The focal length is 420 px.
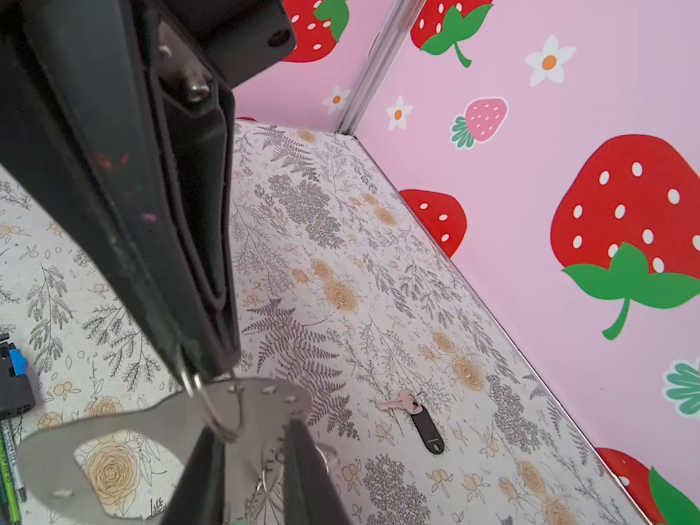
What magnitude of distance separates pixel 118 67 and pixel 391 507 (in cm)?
41.3

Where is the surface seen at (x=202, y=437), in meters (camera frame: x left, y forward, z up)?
(0.031, 0.085, -0.033)

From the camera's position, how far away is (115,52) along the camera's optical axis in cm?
6.7

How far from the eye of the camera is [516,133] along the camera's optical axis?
671mm

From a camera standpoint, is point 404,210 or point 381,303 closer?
point 381,303

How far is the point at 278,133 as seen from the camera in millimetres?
747

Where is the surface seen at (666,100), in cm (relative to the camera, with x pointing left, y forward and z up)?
(-34.4, 54.5, 17.5)

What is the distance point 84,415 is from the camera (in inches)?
12.09

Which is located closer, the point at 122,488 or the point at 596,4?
the point at 122,488

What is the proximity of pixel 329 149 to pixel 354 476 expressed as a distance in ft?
1.788

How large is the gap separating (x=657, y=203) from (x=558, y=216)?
0.103 m

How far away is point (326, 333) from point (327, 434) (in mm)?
108

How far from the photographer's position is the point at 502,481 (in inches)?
19.22

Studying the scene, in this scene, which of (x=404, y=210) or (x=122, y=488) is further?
(x=404, y=210)

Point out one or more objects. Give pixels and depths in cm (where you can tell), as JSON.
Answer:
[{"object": "black tag", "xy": [419, 421], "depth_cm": 47.7}, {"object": "keyring", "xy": [218, 427]}]

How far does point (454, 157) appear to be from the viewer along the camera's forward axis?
0.745m

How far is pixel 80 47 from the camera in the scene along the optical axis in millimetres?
66

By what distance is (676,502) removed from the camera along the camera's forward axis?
1.870ft
